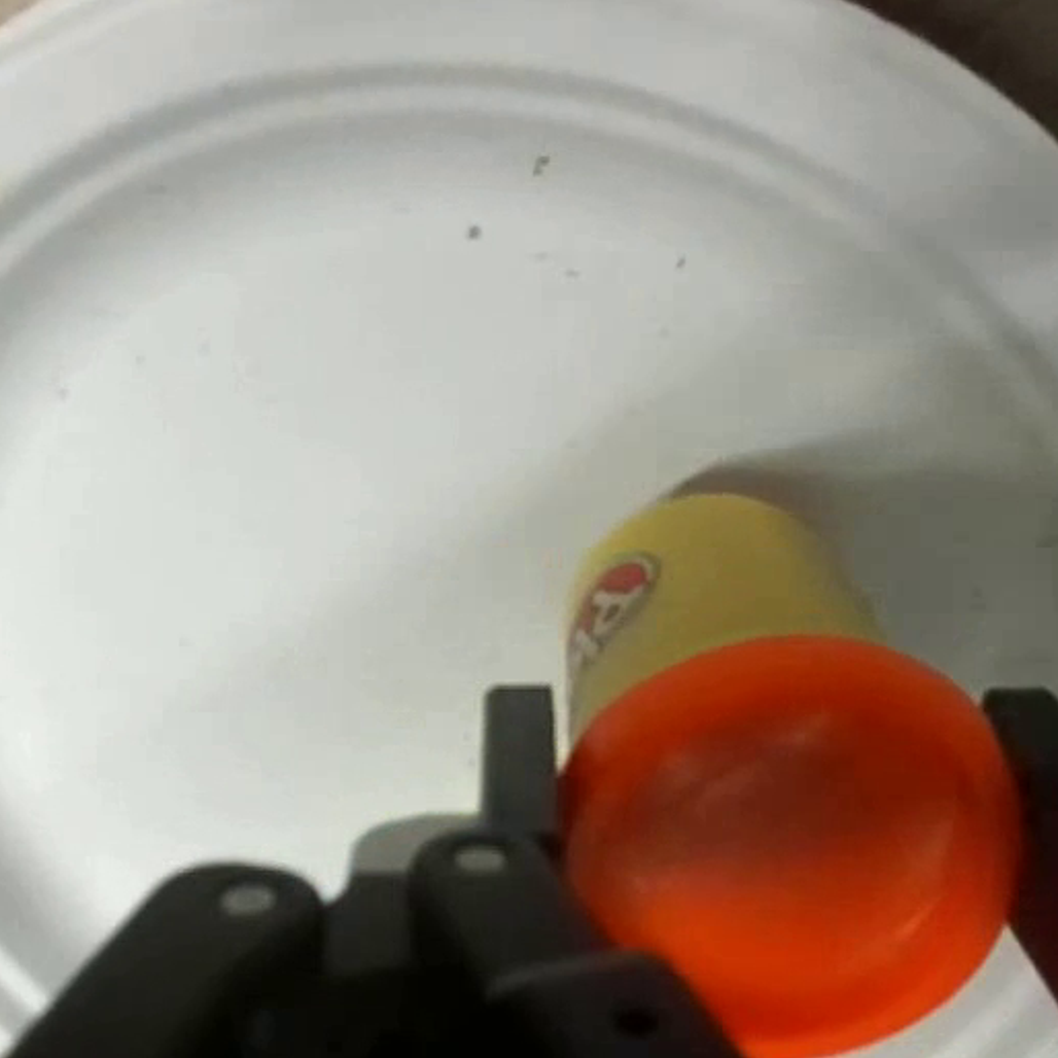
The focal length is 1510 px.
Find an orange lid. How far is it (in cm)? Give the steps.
Location: (789, 783)
Edges: (637, 685), (971, 972)
Apparent size = √((971 − 637)² + (972 − 685)²) = 440 px
Physical size ≈ 4.5 cm
Depth = focal length × physical size ÷ apparent size = 1510 × 4.5 ÷ 440 = 15.4 cm
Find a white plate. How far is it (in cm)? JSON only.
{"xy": [422, 221], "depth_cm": 18.8}
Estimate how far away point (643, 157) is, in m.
0.177
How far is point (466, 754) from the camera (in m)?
0.230
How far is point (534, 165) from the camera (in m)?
0.180
